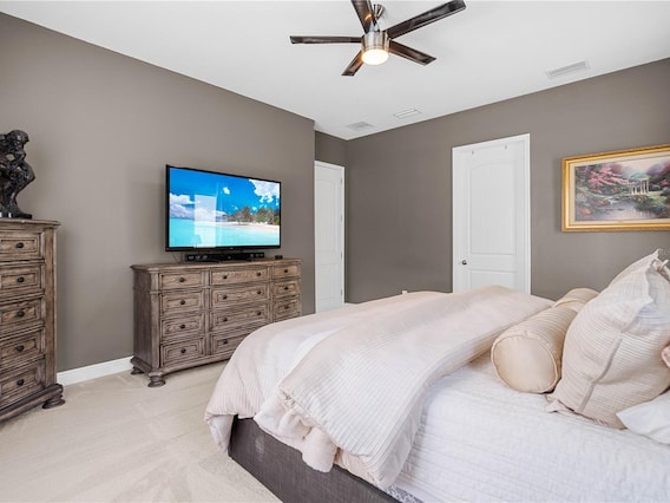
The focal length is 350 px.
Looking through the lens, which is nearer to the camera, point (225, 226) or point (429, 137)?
point (225, 226)

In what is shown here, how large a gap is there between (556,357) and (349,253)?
4.65 m

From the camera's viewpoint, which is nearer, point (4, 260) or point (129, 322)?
point (4, 260)

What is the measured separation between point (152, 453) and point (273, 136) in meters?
3.51

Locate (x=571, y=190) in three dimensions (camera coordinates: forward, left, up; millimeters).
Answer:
(3754, -2434, 628)

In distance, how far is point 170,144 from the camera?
132 inches

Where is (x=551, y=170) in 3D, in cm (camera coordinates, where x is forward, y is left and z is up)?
(391, -232, 87)

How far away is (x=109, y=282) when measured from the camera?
2971 millimetres

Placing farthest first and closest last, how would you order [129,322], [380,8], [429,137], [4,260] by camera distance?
1. [429,137]
2. [129,322]
3. [380,8]
4. [4,260]

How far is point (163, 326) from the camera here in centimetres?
283

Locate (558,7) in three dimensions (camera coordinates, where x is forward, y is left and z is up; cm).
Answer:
(257, -158, 172)

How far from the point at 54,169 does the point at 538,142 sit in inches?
183

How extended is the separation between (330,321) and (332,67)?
8.67 feet

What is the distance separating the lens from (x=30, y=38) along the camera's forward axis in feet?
8.44

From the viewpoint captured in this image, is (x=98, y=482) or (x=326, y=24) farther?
(x=326, y=24)

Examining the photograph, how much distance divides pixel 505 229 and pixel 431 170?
4.01 feet

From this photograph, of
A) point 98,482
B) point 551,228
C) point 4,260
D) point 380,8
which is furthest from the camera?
point 551,228

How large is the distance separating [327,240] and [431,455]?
451 centimetres

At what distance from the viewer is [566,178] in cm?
377

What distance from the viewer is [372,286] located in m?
5.44

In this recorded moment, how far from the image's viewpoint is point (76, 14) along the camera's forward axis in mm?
2497

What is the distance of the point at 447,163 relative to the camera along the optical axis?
4.64 m

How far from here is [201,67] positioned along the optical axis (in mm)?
3318
